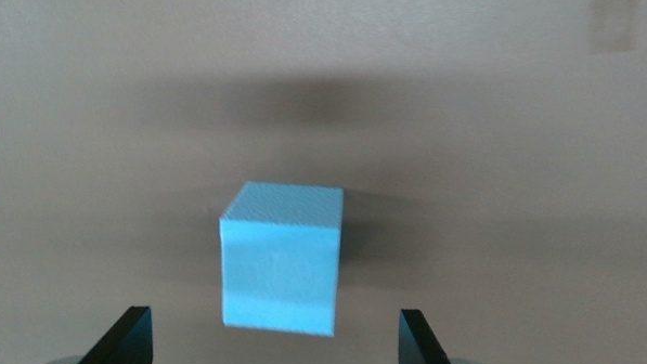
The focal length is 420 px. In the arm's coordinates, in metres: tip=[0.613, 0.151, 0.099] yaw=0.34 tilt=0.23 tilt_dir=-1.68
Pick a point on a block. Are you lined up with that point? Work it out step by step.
Block: at (282, 257)
Where the gripper would land: (290, 262)
Gap right in the picture ≈ -0.003 m
Gap up in the picture ≈ 0.002 m
Picture right, in the arm's axes = (cos(yaw), sin(yaw)) = (cos(0.34), sin(0.34)) = (0.943, 0.333)
Picture up, in the arm's axes = (-sin(yaw), cos(yaw)) = (-0.333, 0.943)
Move = gap right · picture right + gap up · picture up = -0.003 · (0.943, 0.333) + 0.002 · (-0.333, 0.943) = (-0.003, 0.001) m
New position = tip + move = (0.613, 0.151) + (-0.003, 0.001) = (0.610, 0.152) m
Distance to move = √((-0.003)² + 0.001²) = 0.003 m
Lined up (within 0.02 m)? 0.003 < 0.02, so yes
